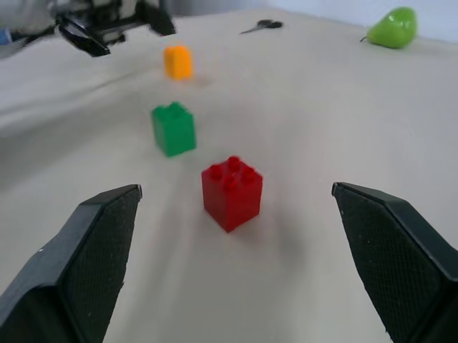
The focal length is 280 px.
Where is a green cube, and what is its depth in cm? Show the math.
Position in the image: (172, 121)
Opposite edges: (169, 105), (179, 153)
Apparent span = √((179 − 169)² + (153 − 105)²) = 49 px
True span ≈ 4.5 cm
Distance from the camera = focal length × true span / apparent span = 280 × 4.5 / 49 = 25.7 cm
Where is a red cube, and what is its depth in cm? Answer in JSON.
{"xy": [231, 184], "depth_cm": 17.5}
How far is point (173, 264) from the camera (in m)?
0.178
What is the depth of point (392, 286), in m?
0.069
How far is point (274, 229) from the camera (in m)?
0.200
